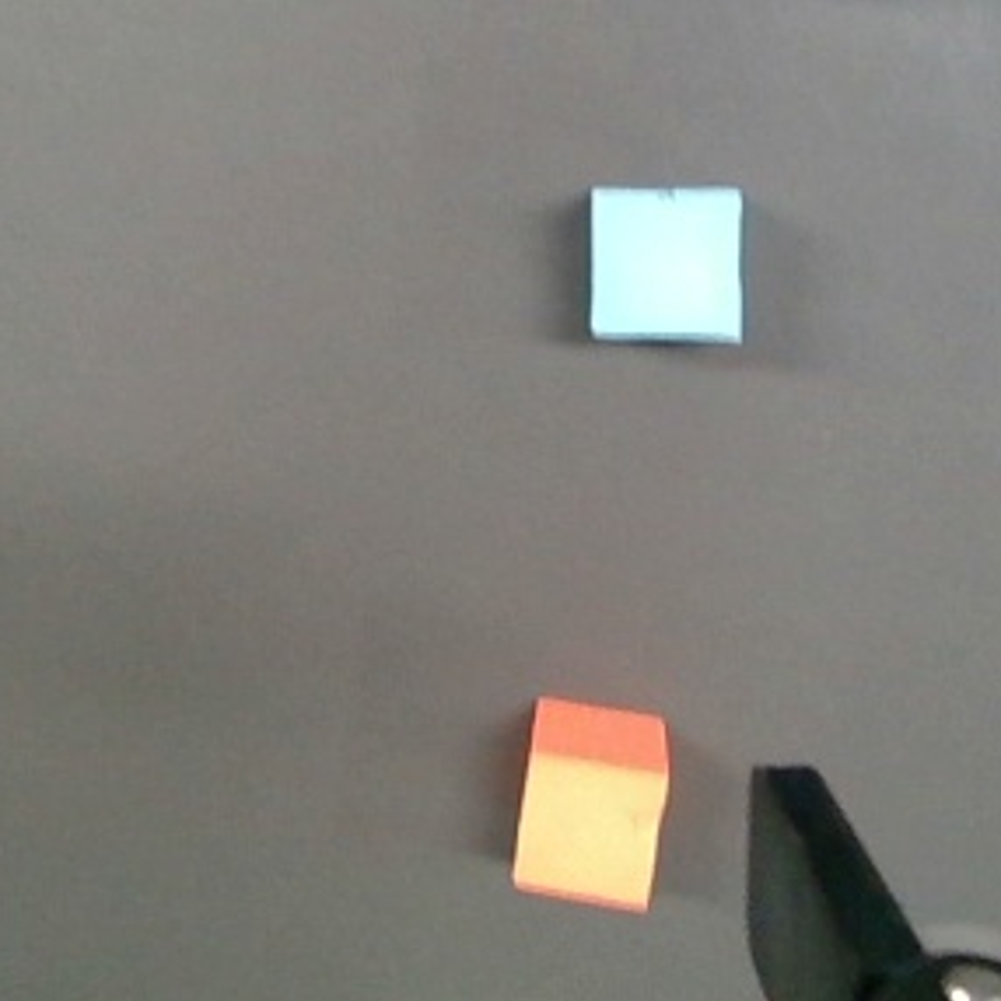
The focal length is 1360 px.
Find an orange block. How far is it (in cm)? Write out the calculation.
Position in the image: (596, 789)
Endpoints: (578, 902), (608, 708)
Apparent size = √((608 − 578)² + (902 − 708)²) = 196 px
Real size ≈ 8.6 cm
Distance from the camera = focal length × real size / apparent size = 1360 × 8.6 / 196 = 59.7 cm
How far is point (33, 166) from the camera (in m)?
0.65
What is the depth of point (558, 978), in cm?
66.2
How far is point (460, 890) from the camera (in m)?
0.66
